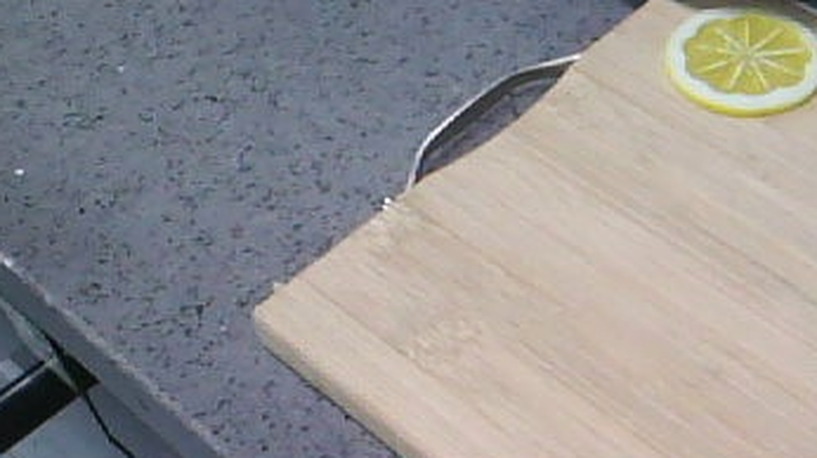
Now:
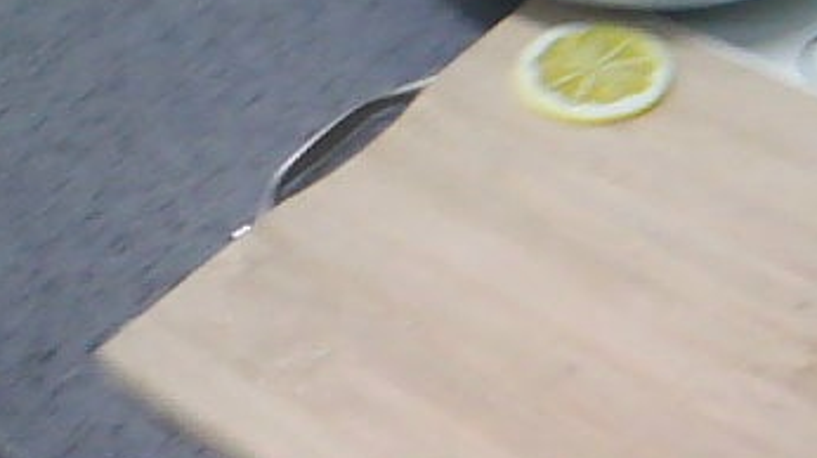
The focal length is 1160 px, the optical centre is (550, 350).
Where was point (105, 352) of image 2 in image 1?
[256, 313]
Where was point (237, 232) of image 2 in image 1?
[385, 201]
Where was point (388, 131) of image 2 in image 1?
[534, 107]
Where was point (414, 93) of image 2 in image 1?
[560, 68]
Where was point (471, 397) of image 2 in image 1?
[615, 393]
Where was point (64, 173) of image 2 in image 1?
[213, 127]
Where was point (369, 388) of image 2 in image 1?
[513, 375]
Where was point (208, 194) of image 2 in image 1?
[354, 159]
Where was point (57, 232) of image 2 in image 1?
[206, 187]
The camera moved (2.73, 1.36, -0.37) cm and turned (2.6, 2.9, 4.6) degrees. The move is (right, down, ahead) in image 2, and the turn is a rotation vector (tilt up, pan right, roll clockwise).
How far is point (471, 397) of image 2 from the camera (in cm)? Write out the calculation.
Match in image 1: (615, 393)
Lens distortion: small
Corrected for the turn = (615, 393) rotated by (-2.6, -2.9, -4.6) degrees = (562, 443)
Disparity in x = 562 - 471 = 91 px
Pixels from centre = 562 - 550 = 12 px
Depth = (focal length * move right - pixels from centre * move ahead) / disparity = (1160 * 2.73 - 12 * (-0.37)) / 91 = (3166.8 - (-4.44)) / 91 = 3171.24 / 91 = 34.8 cm
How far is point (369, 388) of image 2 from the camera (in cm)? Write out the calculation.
Match in image 1: (513, 375)
Lens distortion: small
Corrected for the turn = (513, 375) rotated by (-2.6, -2.9, -4.6) degrees = (458, 433)
Disparity in x = 458 - 369 = 89 px
Pixels from centre = 458 - 550 = -92 px
Depth = (focal length * move right - pixels from centre * move ahead) / disparity = (1160 * 2.73 - (-92) * (-0.37)) / 89 = (3166.8 - 34.04) / 89 = 3132.76 / 89 = 35.2 cm
